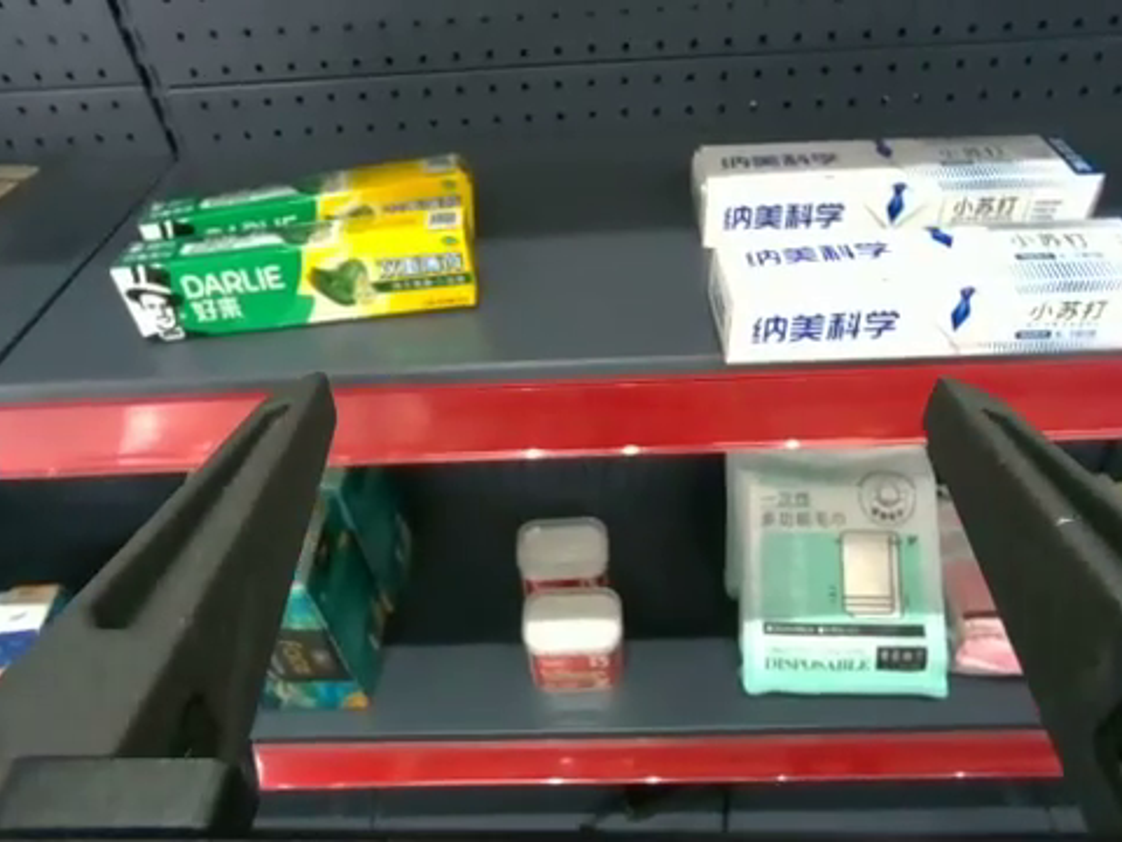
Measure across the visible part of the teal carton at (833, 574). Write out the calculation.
Actual size ≈ 17.5 cm
Endpoints: (739, 579), (940, 570)
Size in pixels = √((940 - 739)² + (579 - 570)²) = 201 px
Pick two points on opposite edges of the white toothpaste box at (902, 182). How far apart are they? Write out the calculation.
Actual size ≈ 21.8 cm
Endpoints: (696, 197), (1094, 169)
Size in pixels = √((1094 - 696)² + (197 - 169)²) = 399 px
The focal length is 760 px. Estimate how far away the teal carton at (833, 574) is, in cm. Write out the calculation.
Depth = focal length × actual size / size in pixels = 760 × 17.5 / 201 = 66.2 cm
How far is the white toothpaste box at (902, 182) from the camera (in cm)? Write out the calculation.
Depth = focal length × actual size / size in pixels = 760 × 21.8 / 399 = 41.5 cm
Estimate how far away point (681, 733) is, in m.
0.640
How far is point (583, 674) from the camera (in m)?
0.655
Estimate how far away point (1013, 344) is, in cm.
36.0
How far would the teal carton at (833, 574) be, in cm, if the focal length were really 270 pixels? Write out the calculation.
Depth = focal length × actual size / size in pixels = 270 × 17.5 / 201 = 23.5 cm
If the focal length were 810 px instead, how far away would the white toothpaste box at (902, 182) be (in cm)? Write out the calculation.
Depth = focal length × actual size / size in pixels = 810 × 21.8 / 399 = 44.3 cm
